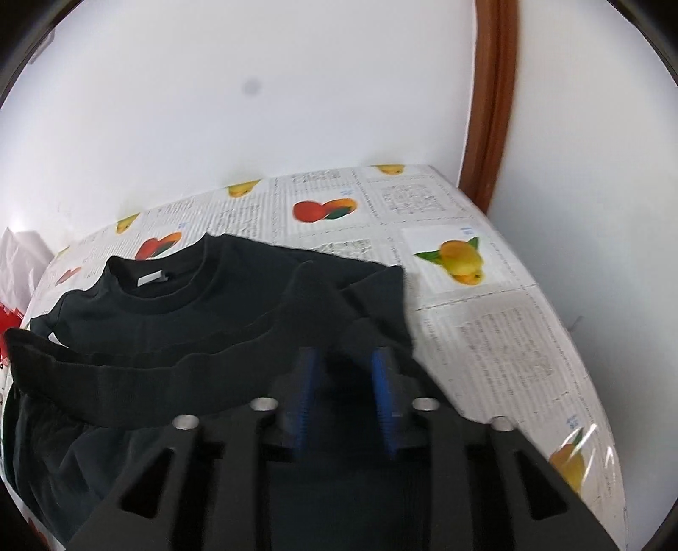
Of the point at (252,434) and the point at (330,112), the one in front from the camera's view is the point at (252,434).
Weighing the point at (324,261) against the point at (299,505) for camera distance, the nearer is the point at (299,505).
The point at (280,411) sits 74 mm from the camera.
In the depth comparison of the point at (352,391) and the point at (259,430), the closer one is the point at (259,430).
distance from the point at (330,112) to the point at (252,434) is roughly 417 mm
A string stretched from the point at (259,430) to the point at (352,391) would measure 111 mm.
